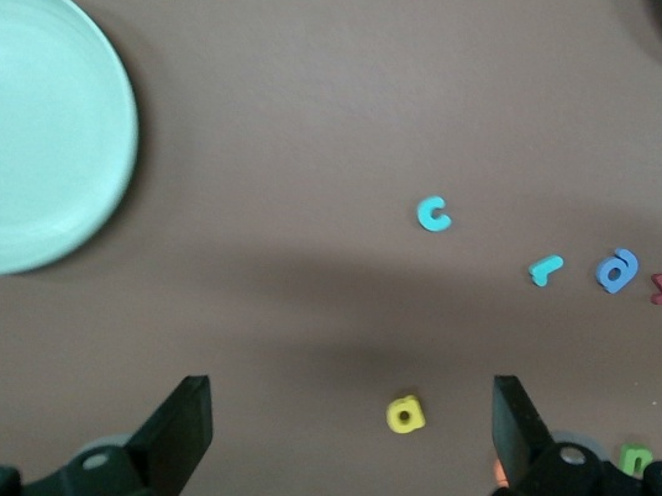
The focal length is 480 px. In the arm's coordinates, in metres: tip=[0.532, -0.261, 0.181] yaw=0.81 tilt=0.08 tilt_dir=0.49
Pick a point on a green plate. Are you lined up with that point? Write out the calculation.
Green plate: at (59, 101)
Going straight down, the gripper lands at: (349, 260)
Gap right in the image ≈ -0.194 m
Gap up in the image ≈ 0.117 m
Image right, in the arm's axes = (cos(yaw), sin(yaw)) = (cos(0.81), sin(0.81)) = (0.689, 0.724)
Image up, in the arm's axes = (-sin(yaw), cos(yaw)) = (-0.724, 0.689)
Move = gap right × image right + gap up × image up = -0.194 × (0.689, 0.724) + 0.117 × (-0.724, 0.689) = (-0.218, -0.060) m
Target = tip + move = (0.532, -0.261) + (-0.218, -0.060) = (0.314, -0.321) m
Length of the move = √((-0.218)² + (-0.060)²) = 0.226 m
Lined up (within 0.02 m)? 0.226 ≥ 0.02, so no
